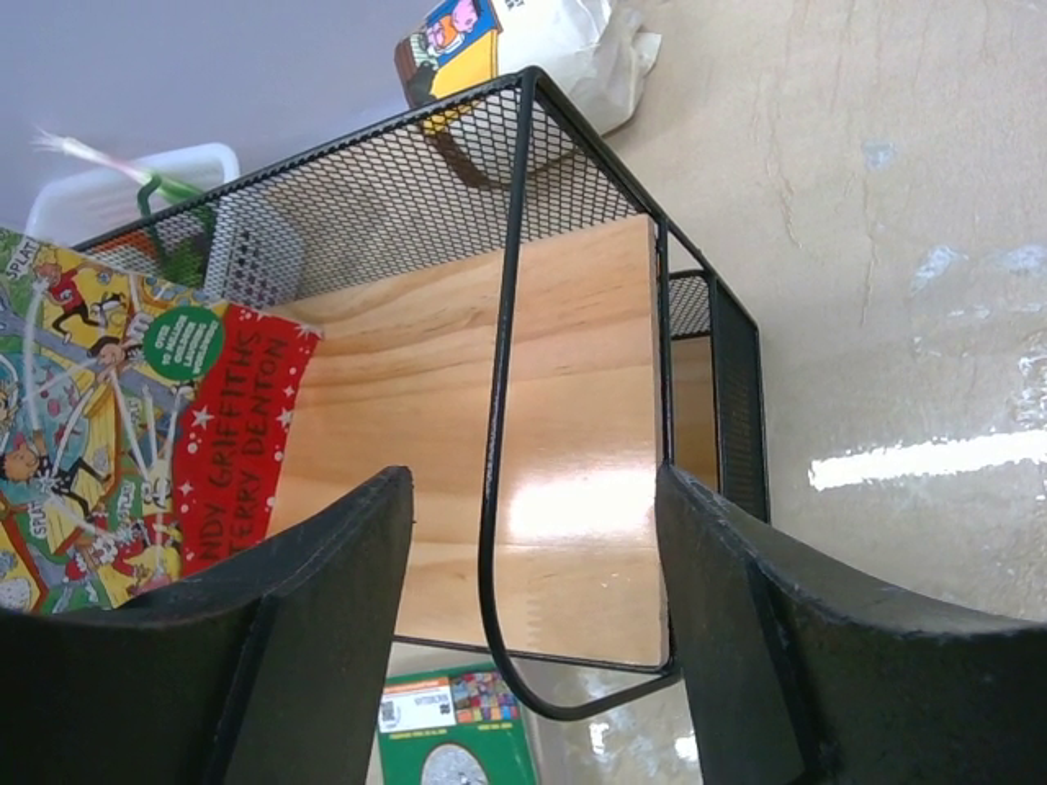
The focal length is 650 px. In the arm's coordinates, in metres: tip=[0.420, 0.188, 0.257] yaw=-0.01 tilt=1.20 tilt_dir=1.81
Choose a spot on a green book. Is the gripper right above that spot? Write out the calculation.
Green book: pixel (452, 728)
Going straight down, the gripper lands at: (766, 530)
Error right in the picture ≈ -0.192 m
Error up in the picture ≈ -0.116 m
Picture right, in the arm's axes = (cos(yaw), sin(yaw)) = (cos(-0.01), sin(-0.01)) = (1.000, -0.010)
Picture up, in the arm's axes = (-sin(yaw), cos(yaw)) = (0.010, 1.000)
Move = error right * picture right + error up * picture up = -0.192 * (1.000, -0.010) + (-0.116) * (0.010, 1.000) = (-0.193, -0.114) m
Target = tip + move = (0.420, 0.188) + (-0.193, -0.114) = (0.227, 0.074) m
Distance to move = sqrt((-0.193)^2 + (-0.114)^2) = 0.224 m
Lined up (within 0.02 m)? 0.224 >= 0.02, so no
